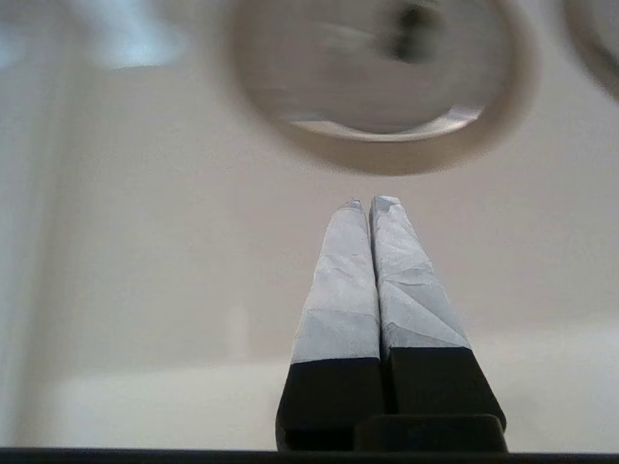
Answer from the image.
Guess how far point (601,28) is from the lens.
43.0cm.
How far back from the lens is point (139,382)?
29.9cm.
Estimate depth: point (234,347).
30.8cm.
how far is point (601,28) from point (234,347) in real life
49.0cm.
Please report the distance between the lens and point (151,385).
29.9cm.
